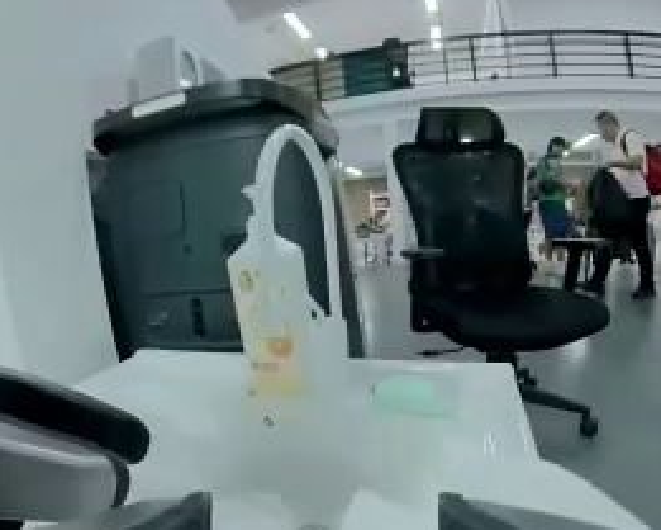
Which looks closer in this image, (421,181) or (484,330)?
(484,330)

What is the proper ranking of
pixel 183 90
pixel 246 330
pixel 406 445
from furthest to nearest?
pixel 183 90
pixel 246 330
pixel 406 445

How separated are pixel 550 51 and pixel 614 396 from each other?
5.693 m

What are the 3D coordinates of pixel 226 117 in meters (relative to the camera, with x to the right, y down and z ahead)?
(-0.212, -0.308, 0.766)

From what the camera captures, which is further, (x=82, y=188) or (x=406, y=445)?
(x=82, y=188)

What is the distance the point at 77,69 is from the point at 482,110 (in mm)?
1341

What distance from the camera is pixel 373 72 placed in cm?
575.2

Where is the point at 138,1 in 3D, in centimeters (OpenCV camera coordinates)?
(-111.1, -159.1, 193.2)

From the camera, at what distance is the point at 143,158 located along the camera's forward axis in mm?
812

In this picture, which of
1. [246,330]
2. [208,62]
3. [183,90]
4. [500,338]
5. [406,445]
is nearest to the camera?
[406,445]

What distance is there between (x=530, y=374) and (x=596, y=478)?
2.398ft

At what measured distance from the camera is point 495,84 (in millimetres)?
5294

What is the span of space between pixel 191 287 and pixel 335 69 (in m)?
5.986

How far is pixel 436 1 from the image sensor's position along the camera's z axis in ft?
17.314

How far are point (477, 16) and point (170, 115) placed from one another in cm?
628.5

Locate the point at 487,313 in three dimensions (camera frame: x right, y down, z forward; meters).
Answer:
(0.448, 0.131, 1.045)

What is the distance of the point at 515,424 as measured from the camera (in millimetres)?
386

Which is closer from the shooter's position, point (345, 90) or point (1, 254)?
point (1, 254)

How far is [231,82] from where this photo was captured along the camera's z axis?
2.335ft

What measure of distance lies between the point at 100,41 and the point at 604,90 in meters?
6.268

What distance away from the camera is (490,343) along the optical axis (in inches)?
36.81

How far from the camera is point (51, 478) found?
0.312 feet

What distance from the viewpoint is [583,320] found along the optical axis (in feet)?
3.128
